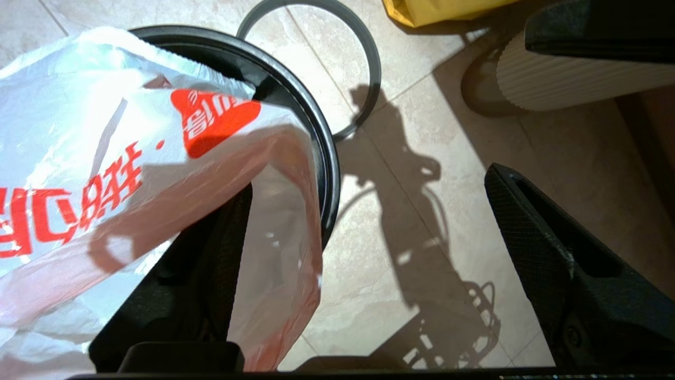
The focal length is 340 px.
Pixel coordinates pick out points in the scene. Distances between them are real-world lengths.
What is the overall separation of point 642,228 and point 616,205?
10.8 centimetres

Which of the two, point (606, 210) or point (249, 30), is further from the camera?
point (606, 210)

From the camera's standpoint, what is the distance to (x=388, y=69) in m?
0.630

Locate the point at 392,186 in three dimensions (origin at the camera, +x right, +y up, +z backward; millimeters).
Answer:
(106, 12, -640)

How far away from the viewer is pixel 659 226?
0.848 meters

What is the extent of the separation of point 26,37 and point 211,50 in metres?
0.388

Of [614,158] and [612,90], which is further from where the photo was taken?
[614,158]

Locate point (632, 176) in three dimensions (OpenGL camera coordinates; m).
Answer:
(0.718, 0.040, -0.819)

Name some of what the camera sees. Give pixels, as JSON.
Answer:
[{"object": "grey ring", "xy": [364, 68]}]

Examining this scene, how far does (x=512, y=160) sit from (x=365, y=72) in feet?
1.194

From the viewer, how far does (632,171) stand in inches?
32.30

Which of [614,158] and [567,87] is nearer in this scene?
[567,87]

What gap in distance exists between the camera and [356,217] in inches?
24.49

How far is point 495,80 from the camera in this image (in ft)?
1.929

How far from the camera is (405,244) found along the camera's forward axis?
2.136 ft

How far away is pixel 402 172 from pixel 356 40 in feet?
0.826

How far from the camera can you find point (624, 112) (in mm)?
818

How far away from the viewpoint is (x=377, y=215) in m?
0.633
